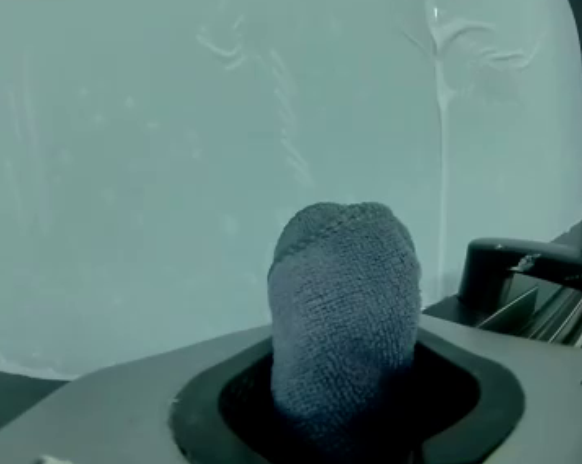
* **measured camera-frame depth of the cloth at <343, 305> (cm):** 6.6
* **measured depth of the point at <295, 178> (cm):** 11.0
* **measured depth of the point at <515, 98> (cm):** 13.4
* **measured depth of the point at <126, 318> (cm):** 10.9
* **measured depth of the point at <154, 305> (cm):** 11.1
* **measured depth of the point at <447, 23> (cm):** 10.4
